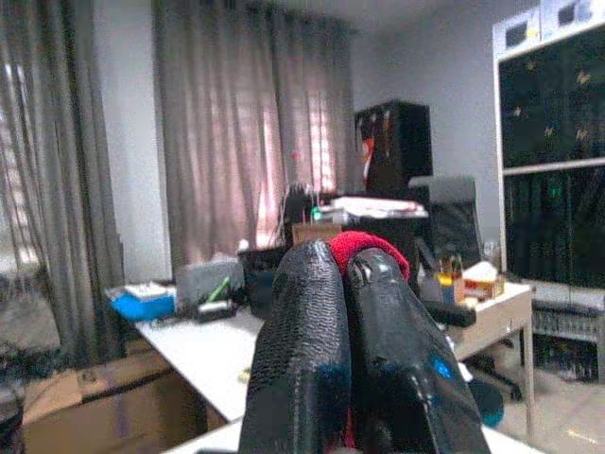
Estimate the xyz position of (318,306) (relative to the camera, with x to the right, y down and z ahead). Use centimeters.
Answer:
(0.2, 1.4, 6.9)

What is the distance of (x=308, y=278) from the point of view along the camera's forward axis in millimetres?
75

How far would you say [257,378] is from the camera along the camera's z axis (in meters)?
0.064

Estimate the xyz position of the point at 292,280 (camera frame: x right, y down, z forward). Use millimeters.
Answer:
(-3, 10, 77)

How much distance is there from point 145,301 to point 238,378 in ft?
1.940

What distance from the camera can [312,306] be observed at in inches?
2.70

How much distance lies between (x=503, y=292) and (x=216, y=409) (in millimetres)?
1024

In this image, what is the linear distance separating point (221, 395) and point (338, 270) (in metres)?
0.861

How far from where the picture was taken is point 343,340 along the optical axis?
65mm

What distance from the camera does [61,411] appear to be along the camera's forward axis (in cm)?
109.9

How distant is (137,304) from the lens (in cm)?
133.1

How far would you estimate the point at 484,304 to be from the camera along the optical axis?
1.224 meters

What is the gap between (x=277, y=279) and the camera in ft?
0.277

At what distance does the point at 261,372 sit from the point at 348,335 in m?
0.016

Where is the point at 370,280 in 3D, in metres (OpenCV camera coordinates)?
(0.013, 0.010, 0.075)

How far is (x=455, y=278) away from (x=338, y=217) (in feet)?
1.428

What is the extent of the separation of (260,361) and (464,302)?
50.82 inches

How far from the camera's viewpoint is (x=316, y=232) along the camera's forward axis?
3.400ft
